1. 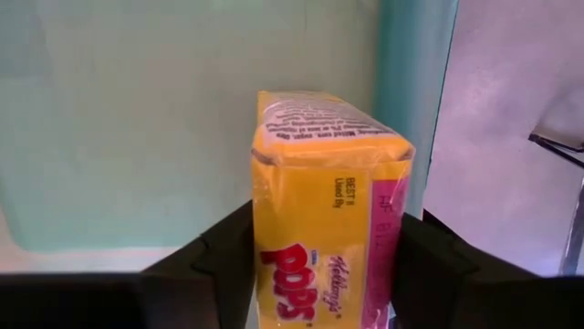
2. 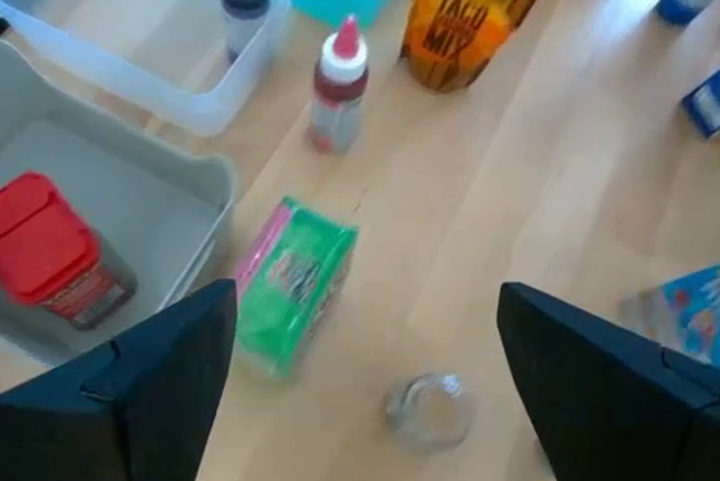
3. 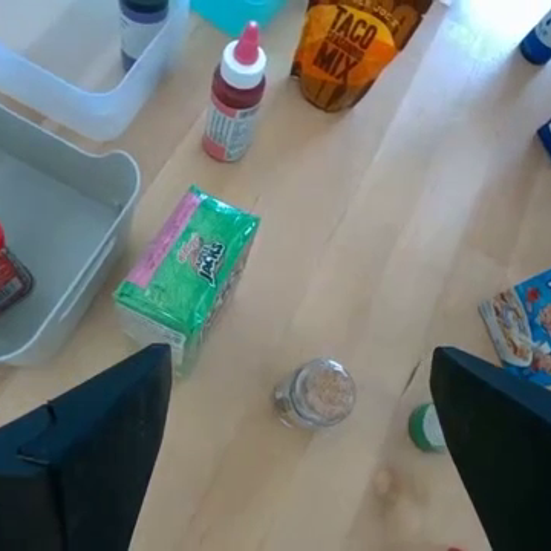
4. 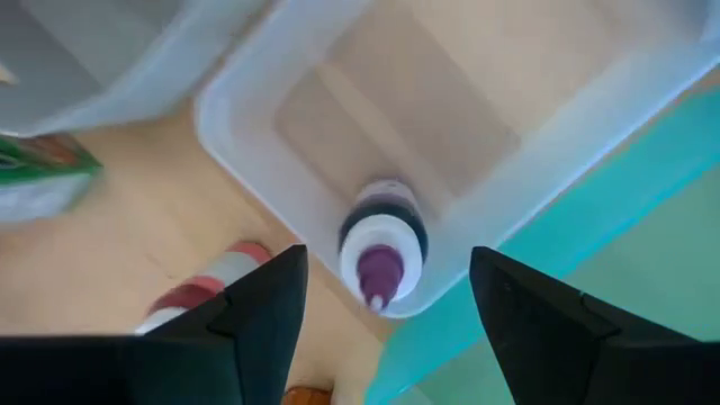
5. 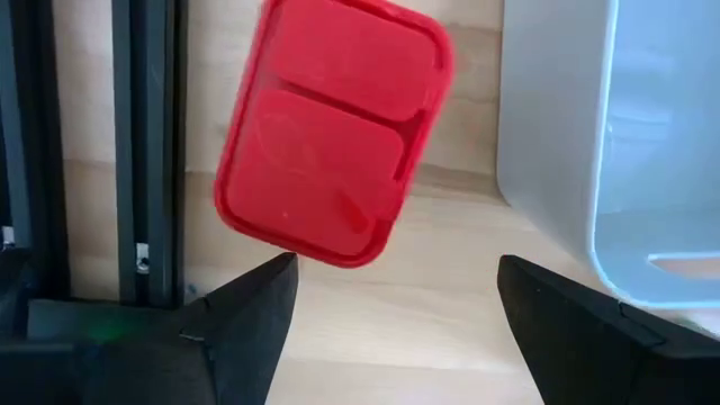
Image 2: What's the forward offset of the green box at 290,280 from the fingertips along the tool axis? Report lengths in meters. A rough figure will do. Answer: 0.09 metres
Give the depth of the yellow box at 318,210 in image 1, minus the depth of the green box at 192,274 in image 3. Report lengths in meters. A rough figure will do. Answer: -0.15 metres
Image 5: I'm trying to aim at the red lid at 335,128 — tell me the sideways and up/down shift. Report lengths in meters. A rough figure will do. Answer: 0.02 metres to the left / 0.04 metres up
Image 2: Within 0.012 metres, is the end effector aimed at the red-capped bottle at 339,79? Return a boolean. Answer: false
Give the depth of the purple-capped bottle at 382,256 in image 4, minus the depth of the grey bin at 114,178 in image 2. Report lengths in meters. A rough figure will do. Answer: -0.24 metres
